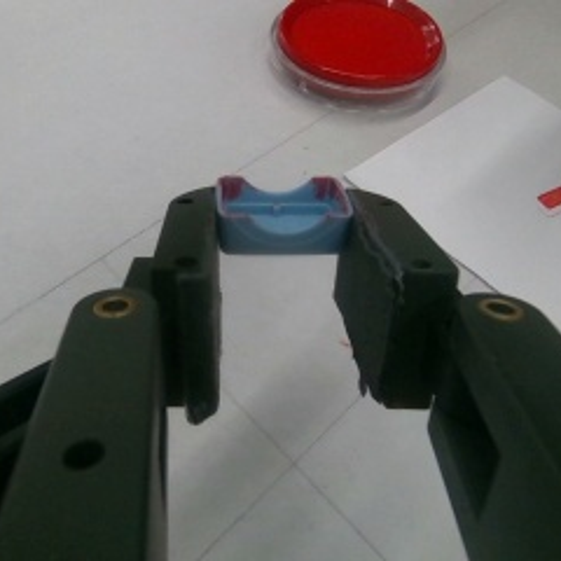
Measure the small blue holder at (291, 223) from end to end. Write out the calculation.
Real size ≈ 2.3 cm
Endpoints: (218, 215), (351, 215)
Size in the image = 351 - 218 = 133 px
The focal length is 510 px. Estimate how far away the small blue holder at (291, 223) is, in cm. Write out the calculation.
Distance from the camera = focal length * real size / size in the image = 510 * 2.3 / 133 = 8.8 cm
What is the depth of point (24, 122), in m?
0.21
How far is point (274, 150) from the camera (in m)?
0.20
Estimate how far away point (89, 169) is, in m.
0.19
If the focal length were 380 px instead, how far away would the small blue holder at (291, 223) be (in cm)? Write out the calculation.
Distance from the camera = focal length * real size / size in the image = 380 * 2.3 / 133 = 6.6 cm
